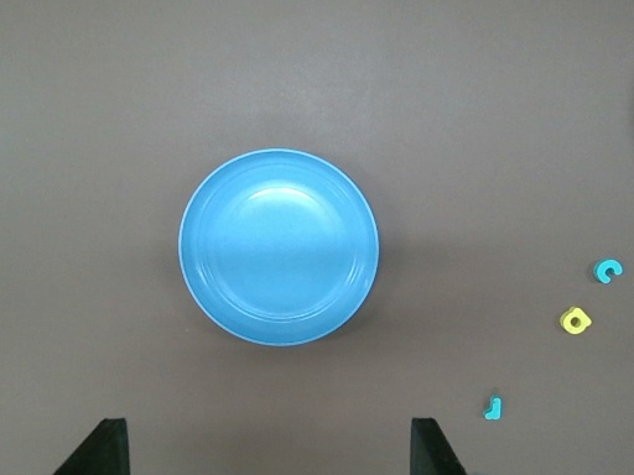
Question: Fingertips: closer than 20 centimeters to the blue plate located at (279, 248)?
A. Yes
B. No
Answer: B.

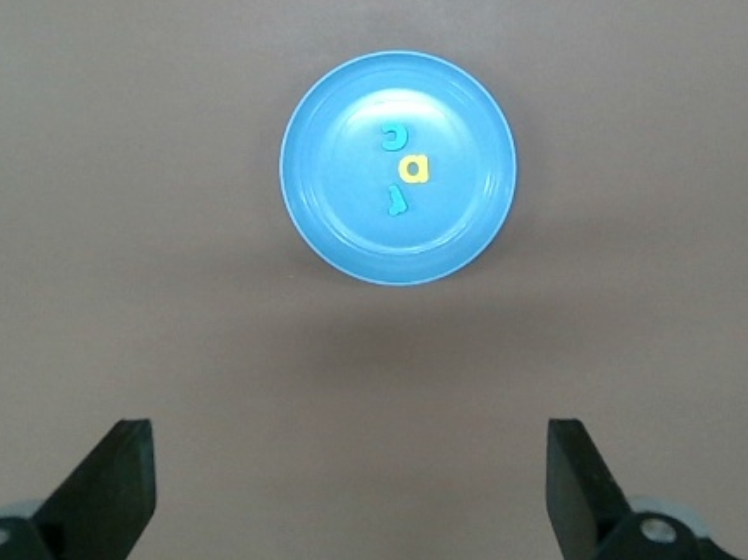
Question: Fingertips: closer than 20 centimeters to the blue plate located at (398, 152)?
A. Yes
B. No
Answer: B.

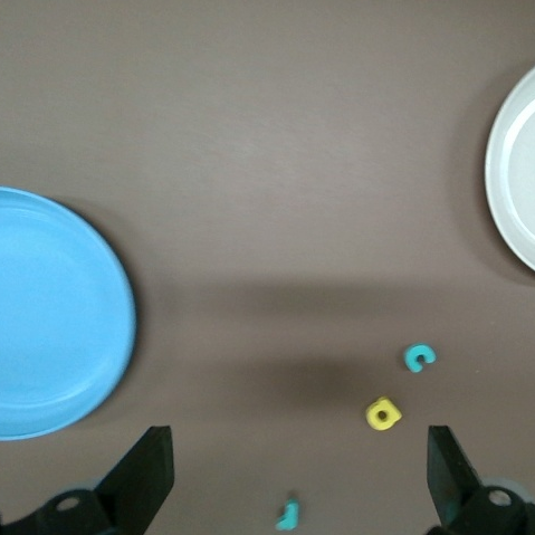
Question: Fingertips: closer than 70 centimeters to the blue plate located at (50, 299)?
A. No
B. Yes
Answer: B.

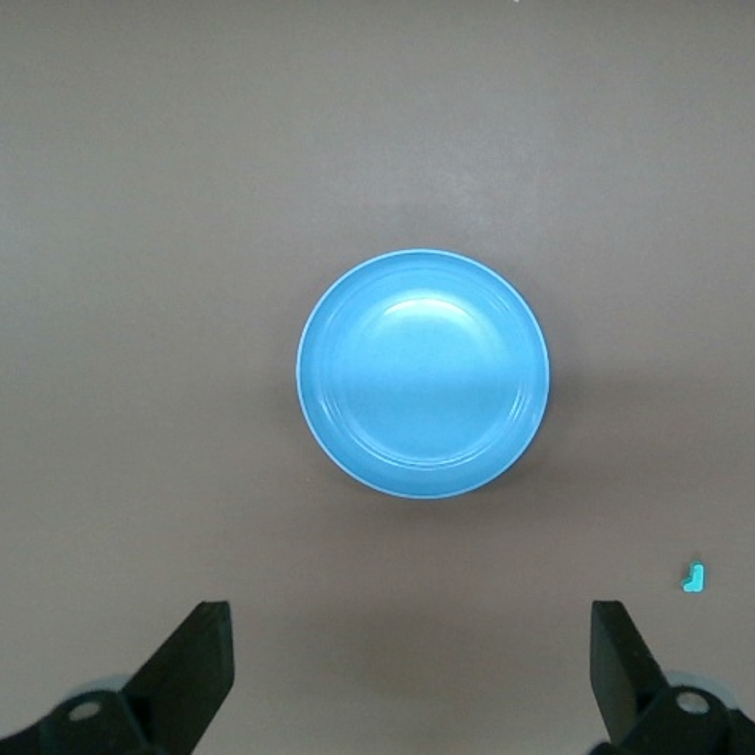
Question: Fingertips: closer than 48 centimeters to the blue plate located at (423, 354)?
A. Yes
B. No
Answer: A.

